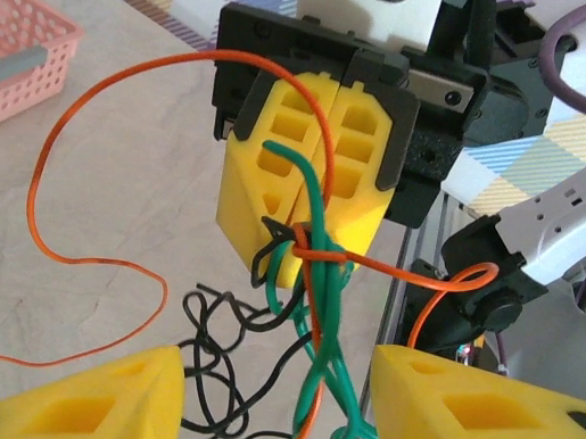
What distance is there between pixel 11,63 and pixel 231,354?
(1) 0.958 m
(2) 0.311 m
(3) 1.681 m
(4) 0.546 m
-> 2
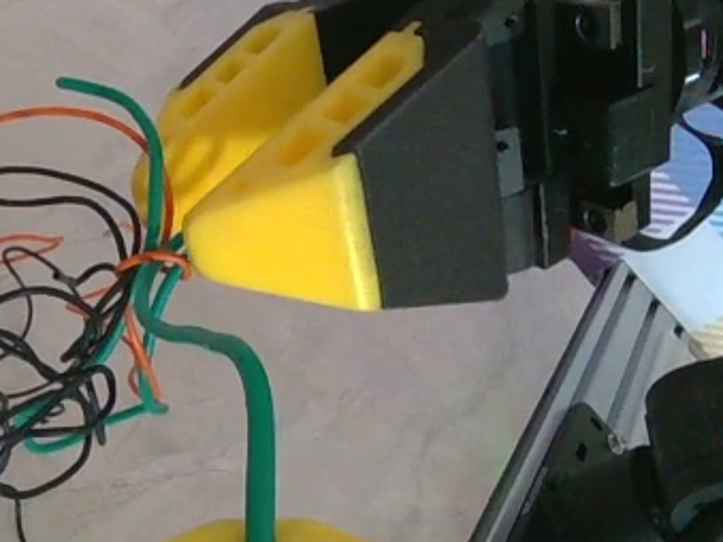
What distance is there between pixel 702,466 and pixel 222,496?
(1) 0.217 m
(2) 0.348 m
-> 1
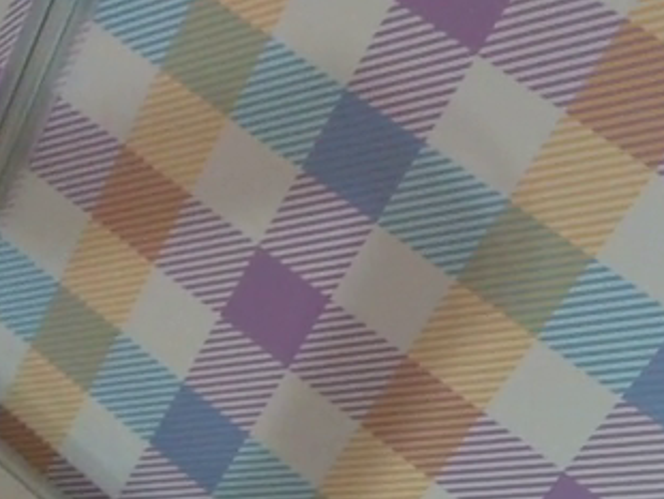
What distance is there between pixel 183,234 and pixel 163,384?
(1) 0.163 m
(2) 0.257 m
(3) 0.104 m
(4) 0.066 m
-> 1
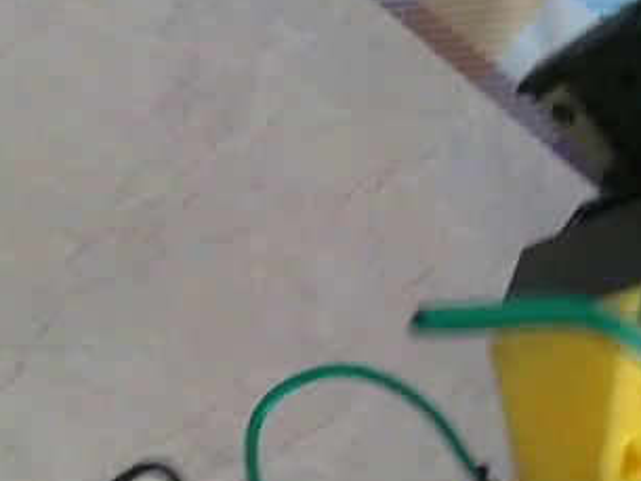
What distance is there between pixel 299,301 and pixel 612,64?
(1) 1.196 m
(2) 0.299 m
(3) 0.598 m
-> 2
